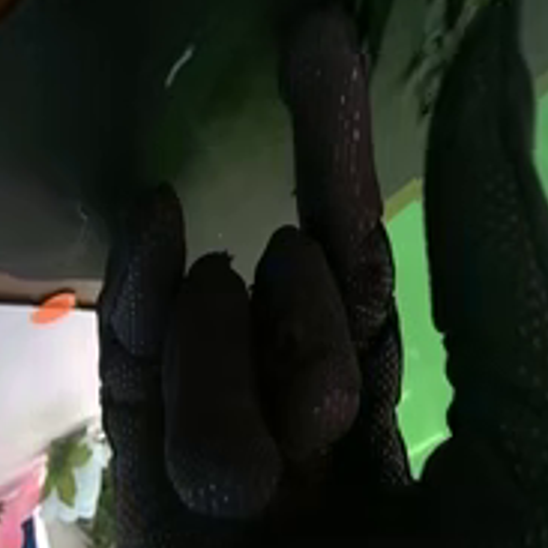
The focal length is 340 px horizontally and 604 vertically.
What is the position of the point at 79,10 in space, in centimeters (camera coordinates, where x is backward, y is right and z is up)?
(-6.3, -3.6, 2.7)

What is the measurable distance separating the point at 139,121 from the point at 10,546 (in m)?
0.285

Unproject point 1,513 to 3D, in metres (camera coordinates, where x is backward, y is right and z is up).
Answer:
(-0.274, -0.224, -0.111)

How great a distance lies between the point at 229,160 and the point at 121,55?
0.176ft

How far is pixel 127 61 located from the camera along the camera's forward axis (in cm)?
7.5

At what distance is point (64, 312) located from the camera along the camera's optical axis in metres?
0.133

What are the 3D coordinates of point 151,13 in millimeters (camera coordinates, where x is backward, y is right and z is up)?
(-70, -25, 30)

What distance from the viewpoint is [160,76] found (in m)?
0.082

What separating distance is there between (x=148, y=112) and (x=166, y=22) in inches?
0.73

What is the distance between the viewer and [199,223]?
0.145 metres

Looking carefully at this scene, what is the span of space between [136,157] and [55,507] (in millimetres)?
230

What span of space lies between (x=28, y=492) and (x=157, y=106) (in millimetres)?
294

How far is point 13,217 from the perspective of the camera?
8.8cm

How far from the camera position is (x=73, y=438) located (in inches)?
10.46

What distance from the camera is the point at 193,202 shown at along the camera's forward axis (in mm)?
130

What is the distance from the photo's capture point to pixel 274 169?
14.6cm

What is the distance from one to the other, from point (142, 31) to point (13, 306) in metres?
0.081

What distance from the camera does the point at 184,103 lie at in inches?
3.64
